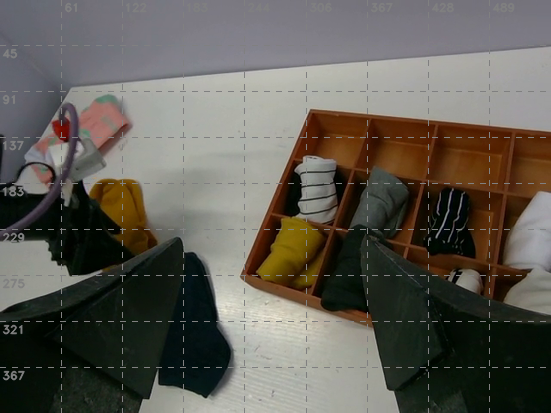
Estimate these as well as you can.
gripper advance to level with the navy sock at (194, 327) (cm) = 7.2
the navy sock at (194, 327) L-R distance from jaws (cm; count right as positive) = -10.7
